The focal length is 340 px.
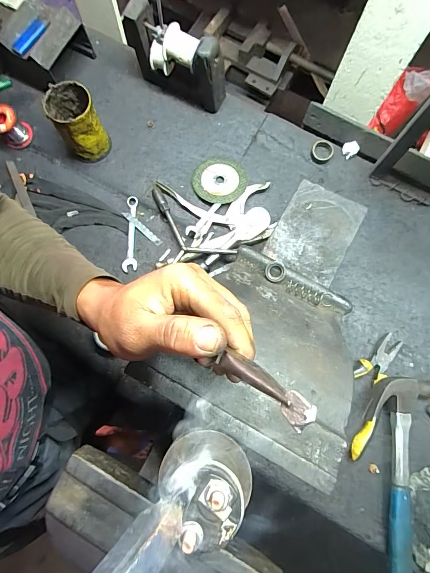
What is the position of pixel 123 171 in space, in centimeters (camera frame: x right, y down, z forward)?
(-17.2, -21.7, 63.9)

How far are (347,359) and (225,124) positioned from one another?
523 mm

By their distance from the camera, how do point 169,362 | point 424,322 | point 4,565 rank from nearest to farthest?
1. point 169,362
2. point 424,322
3. point 4,565

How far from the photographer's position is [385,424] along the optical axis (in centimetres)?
54.0

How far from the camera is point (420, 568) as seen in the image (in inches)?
19.57

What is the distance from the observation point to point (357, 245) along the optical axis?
61.3 centimetres

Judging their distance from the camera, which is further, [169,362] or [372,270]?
[372,270]

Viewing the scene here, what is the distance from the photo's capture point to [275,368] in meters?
0.305

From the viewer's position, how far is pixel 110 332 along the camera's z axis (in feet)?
0.782

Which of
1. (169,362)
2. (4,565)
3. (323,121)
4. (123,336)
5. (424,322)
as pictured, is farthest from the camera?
(4,565)

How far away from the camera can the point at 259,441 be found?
0.278 m

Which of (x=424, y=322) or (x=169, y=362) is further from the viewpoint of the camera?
(x=424, y=322)

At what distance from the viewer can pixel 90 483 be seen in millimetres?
270

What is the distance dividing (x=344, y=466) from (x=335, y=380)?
12.13 inches

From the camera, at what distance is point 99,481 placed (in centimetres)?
27.0

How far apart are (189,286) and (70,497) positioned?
0.654ft

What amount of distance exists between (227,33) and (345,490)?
1.054 m

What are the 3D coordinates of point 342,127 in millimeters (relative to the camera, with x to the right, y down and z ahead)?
(240, -299, 635)

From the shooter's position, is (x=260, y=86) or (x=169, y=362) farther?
(x=260, y=86)

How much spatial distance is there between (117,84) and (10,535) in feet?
2.549

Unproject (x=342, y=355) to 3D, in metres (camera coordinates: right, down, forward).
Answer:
(0.125, 0.067, 0.331)

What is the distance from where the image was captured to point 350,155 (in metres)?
0.638

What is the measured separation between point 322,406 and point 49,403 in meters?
0.394
